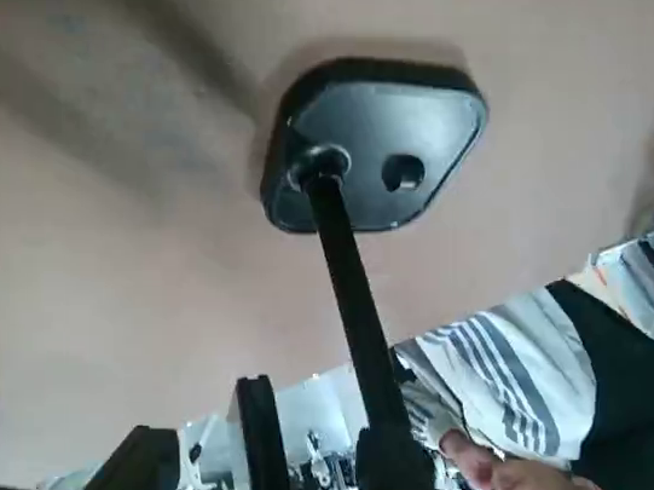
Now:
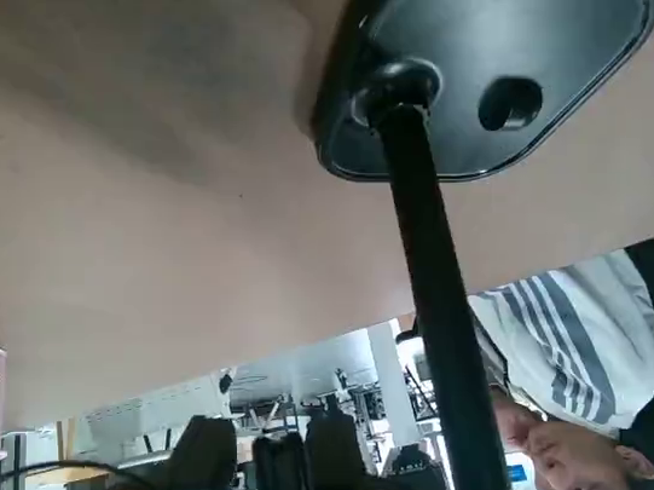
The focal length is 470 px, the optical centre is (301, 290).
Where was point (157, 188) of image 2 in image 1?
[141, 243]
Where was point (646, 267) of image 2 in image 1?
[570, 309]
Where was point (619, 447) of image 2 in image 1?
[574, 478]
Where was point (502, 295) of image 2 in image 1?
[450, 340]
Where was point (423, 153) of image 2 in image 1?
[339, 207]
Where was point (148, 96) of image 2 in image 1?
[138, 172]
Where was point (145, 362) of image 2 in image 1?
[120, 414]
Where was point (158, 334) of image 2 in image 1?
[134, 383]
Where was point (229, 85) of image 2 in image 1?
[197, 164]
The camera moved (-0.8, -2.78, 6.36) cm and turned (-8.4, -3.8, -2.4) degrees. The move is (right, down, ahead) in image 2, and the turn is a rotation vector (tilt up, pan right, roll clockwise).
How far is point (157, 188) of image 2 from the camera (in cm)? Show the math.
Match in image 1: (141, 243)
Lens distortion: small
Without the rotation = (141, 243) rotated by (8.4, 3.8, 2.4) degrees = (175, 167)
Shift in y = 167 - 188 = -21 px
Pixels from centre = 167 - 290 = -123 px
Depth = (focal length * move down - pixels from centre * move ahead) / shift = (470 * (-2.78) - (-123) * 6.36) / (-21) = (-1306.6 - (-782.28)) / (-21) = -524.32 / (-21) = 25.0 cm
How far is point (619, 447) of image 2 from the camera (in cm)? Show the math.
Match in image 1: (574, 478)
Lens distortion: small
Without the rotation = (574, 478) rotated by (8.4, 3.8, 2.4) degrees = (596, 419)
Shift in y = 419 - 447 = -28 px
Pixels from centre = 419 - 290 = 129 px
Depth = (focal length * move down - pixels from centre * move ahead) / shift = (470 * (-2.78) - 129 * 6.36) / (-28) = (-1306.6 - 820.44) / (-28) = -2127.04 / (-28) = 76.0 cm
